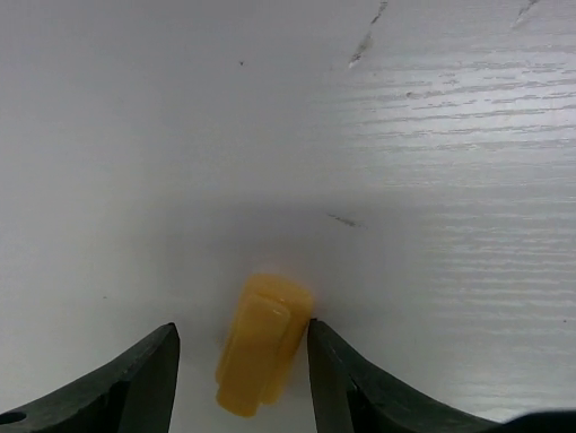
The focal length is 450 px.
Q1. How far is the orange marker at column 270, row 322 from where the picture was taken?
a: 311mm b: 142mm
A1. b

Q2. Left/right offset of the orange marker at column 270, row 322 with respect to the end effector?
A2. 9mm to the right

